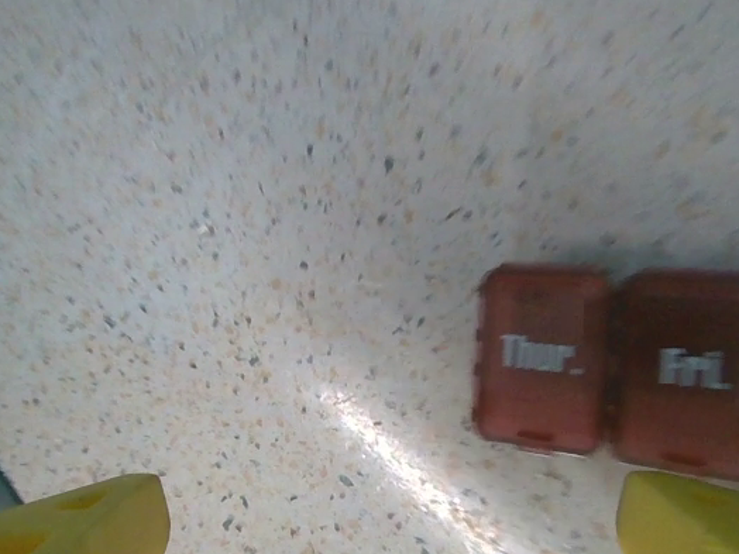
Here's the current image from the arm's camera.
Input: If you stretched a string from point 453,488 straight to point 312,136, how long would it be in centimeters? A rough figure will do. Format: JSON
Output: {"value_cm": 11}
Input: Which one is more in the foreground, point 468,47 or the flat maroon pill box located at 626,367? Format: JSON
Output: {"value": "flat maroon pill box located at 626,367"}
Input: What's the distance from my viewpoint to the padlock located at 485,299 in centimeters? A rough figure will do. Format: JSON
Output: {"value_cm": null}
